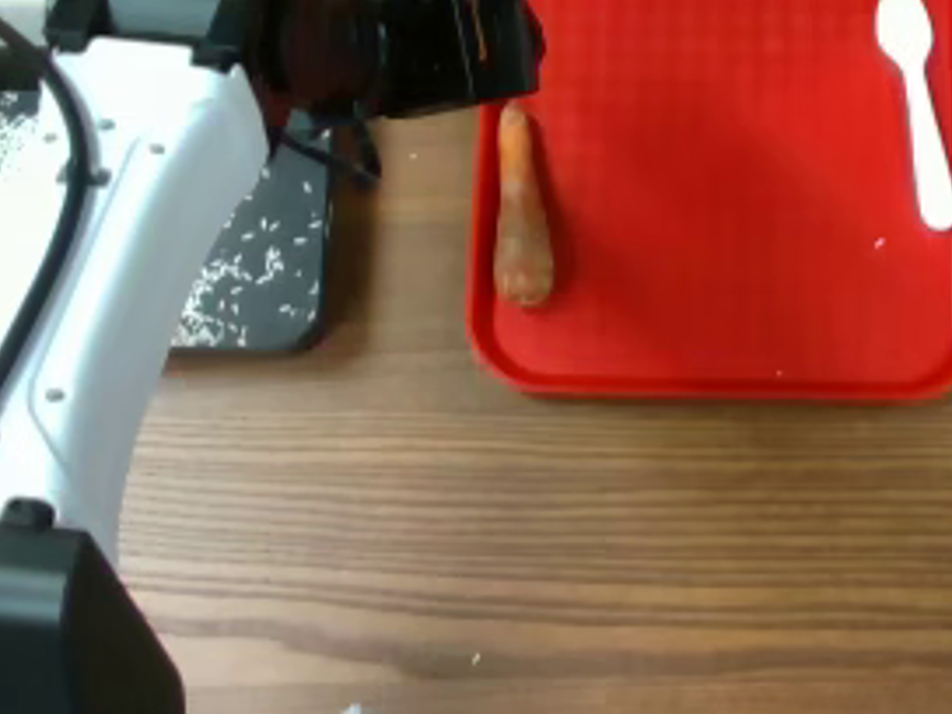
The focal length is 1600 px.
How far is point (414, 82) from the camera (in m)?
0.717
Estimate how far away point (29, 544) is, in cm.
41.8
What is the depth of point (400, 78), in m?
0.709
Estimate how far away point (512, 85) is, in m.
0.726
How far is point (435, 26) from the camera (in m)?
0.711
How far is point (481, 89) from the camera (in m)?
0.720
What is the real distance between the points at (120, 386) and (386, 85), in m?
0.258
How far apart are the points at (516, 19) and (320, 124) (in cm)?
10.2
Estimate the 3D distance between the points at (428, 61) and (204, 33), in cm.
18.9
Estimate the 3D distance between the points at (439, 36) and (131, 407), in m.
0.277
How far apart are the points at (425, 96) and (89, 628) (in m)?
0.346
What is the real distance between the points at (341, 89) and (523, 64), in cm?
9.1
